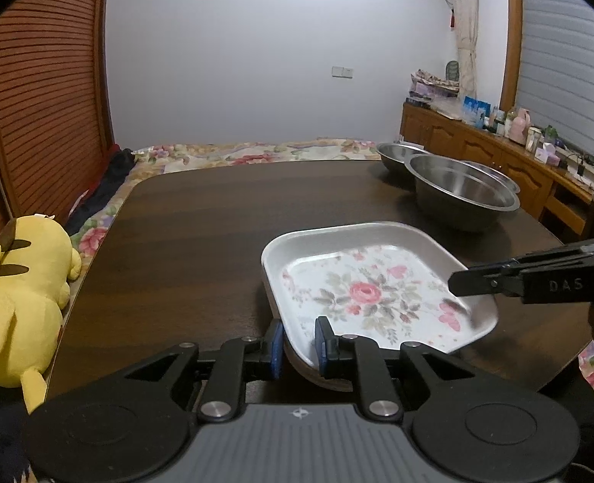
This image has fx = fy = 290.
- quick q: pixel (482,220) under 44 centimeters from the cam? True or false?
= True
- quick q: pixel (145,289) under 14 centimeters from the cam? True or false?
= False
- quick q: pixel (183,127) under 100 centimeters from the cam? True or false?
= False
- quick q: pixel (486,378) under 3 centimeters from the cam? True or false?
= False
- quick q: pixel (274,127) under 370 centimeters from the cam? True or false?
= True
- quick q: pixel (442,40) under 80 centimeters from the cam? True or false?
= False
